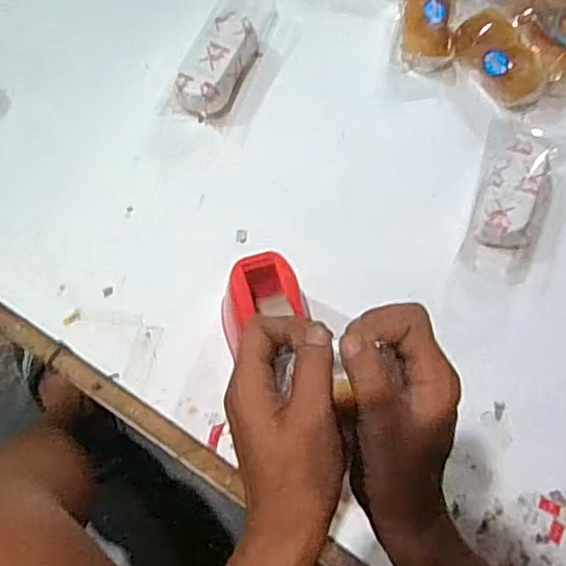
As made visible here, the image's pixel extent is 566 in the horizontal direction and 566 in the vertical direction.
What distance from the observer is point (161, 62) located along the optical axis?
0.754 metres

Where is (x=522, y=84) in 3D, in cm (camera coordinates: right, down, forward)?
(31.0, -25.8, 76.1)

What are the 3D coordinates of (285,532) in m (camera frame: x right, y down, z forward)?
(0.001, 0.130, 0.324)

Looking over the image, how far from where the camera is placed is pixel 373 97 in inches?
30.78

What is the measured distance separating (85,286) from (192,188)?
167 millimetres

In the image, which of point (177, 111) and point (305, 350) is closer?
point (305, 350)

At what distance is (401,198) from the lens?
723 millimetres

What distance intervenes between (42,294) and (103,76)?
0.984 ft

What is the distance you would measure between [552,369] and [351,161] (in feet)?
1.092

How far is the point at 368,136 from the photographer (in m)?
0.760

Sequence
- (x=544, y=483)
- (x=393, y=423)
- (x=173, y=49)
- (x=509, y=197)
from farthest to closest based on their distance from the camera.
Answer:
(x=173, y=49)
(x=509, y=197)
(x=544, y=483)
(x=393, y=423)

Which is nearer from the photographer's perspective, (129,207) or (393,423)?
(393,423)

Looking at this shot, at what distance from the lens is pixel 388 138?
760 millimetres

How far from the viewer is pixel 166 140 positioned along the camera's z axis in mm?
718

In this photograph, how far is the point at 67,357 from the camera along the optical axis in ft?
2.010

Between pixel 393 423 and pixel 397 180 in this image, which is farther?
pixel 397 180

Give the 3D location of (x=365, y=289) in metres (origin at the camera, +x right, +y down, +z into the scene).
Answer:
(0.092, 0.005, 0.671)

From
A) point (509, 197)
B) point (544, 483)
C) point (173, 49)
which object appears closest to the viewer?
point (544, 483)

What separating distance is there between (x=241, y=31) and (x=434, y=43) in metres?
0.261

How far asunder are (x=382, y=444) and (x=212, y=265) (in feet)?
1.238

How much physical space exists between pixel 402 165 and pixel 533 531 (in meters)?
0.423

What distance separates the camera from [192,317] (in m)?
0.647

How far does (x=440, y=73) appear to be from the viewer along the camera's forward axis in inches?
31.04
